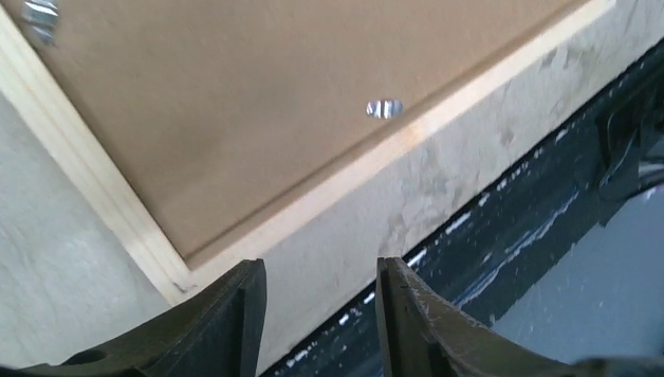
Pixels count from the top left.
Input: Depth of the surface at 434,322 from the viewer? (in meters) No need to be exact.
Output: 0.09 meters
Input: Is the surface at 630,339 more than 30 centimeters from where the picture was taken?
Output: yes
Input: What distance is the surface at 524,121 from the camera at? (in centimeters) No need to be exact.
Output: 32 centimeters
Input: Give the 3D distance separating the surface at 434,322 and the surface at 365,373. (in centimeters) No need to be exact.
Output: 23 centimeters
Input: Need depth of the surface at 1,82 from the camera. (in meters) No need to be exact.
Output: 0.15 meters
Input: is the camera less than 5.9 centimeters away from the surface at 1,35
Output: no
